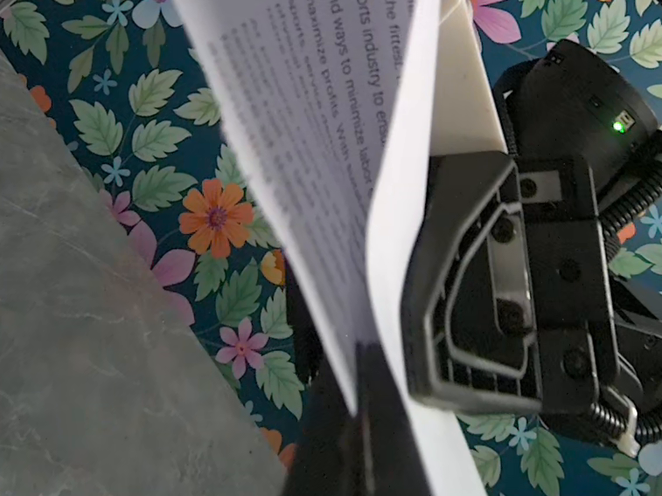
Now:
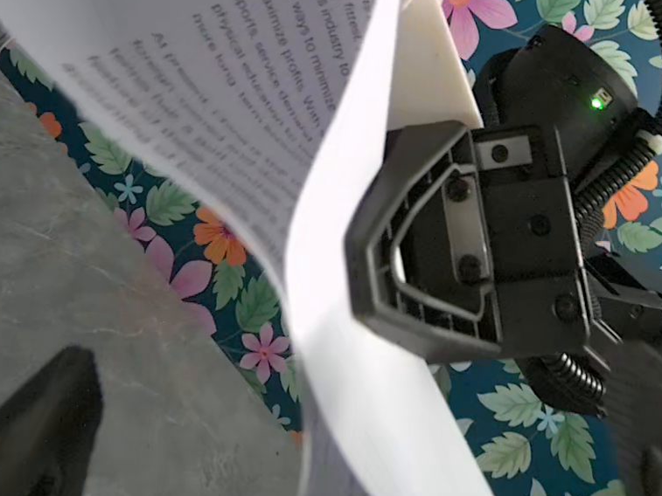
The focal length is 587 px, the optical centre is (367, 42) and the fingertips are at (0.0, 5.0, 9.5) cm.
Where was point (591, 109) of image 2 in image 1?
[612, 132]
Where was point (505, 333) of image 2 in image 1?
[543, 386]
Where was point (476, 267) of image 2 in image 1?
[518, 316]
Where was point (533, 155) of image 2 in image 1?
[564, 192]
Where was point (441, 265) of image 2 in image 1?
[482, 311]
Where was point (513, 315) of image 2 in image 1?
[549, 367]
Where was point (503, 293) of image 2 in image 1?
[542, 343]
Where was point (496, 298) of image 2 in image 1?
[537, 349]
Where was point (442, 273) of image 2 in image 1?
[483, 321]
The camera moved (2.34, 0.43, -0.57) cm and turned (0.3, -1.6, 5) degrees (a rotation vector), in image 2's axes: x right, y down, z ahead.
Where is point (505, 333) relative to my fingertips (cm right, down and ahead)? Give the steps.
Match in image 1: (543, 386)
Lens distortion: small
With the camera's turn undone = (543, 386) rotated by (-0.3, 1.6, -5) degrees = (592, 376)
Disparity in x = 592 - 505 = 87 px
Pixels from centre = 592 - 367 = 225 px
Depth = (focal length · move right - pixels from centre · move ahead) / disparity = (587 · 2.34 - 225 · (-0.57)) / 87 = (1373.58 - (-128.25)) / 87 = 1501.83 / 87 = 17.3 cm
Right of the camera ≈ 4.1 cm
Down from the camera ≈ 8.0 cm
Offset = (right, down, depth) - fingertips = (4.1, 8.0, 17.3) - (0.0, 5.0, 9.5) = (4.1, 3.0, 7.8) cm
Would the fingertips close on that exact spot? no
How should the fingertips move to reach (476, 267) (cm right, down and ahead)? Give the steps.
Match in image 1: (518, 316)
Lens distortion: small
With the camera's turn undone = (518, 316) rotated by (-0.3, 1.6, -5) degrees = (560, 307)
Disparity in x = 560 - 476 = 84 px
Pixels from centre = 560 - 367 = 193 px
Depth = (focal length · move right - pixels from centre · move ahead) / disparity = (587 · 2.34 - 193 · (-0.57)) / 84 = (1373.58 - (-110.01)) / 84 = 1483.59 / 84 = 17.7 cm
Right of the camera ≈ 3.3 cm
Down from the camera ≈ 6.3 cm
Offset = (right, down, depth) - fingertips = (3.3, 6.3, 17.7) - (0.0, 5.0, 9.5) = (3.3, 1.3, 8.2) cm
Would the fingertips close on that exact spot? no
